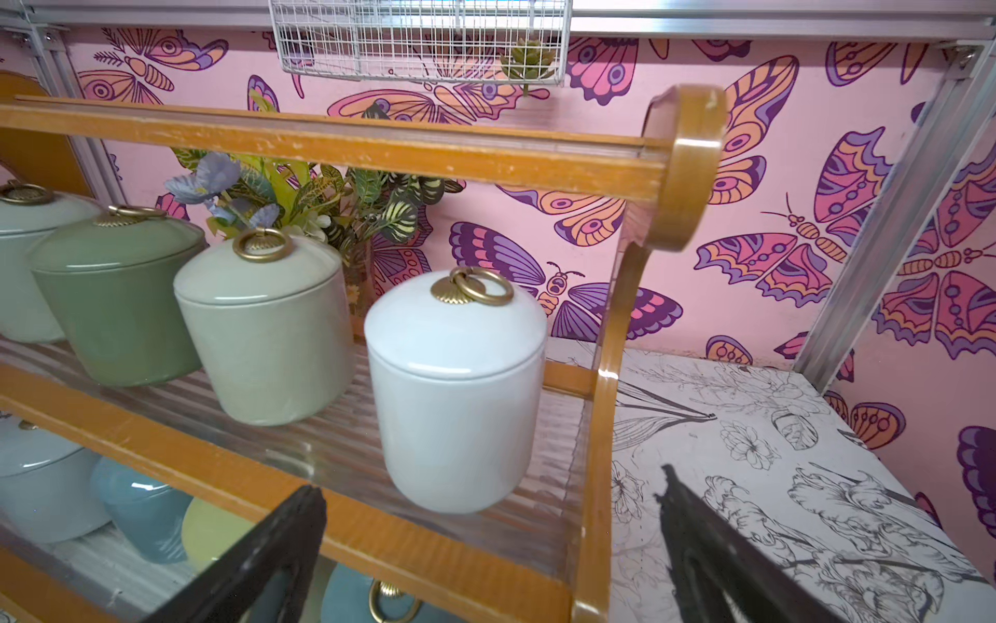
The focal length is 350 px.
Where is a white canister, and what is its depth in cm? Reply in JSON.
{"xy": [458, 389], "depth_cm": 12.2}
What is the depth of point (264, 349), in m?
0.168
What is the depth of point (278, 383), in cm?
17.9
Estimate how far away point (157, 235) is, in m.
0.199
